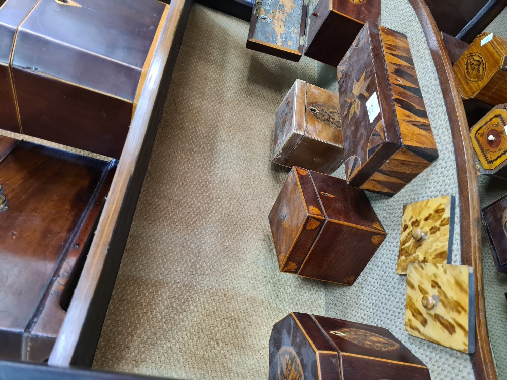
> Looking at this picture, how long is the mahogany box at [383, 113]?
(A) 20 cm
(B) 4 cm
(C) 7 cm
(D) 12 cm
(A) 20 cm
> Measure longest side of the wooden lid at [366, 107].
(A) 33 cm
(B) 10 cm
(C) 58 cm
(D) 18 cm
(D) 18 cm
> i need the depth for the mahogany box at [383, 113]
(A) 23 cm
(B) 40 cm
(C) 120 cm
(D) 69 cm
(B) 40 cm
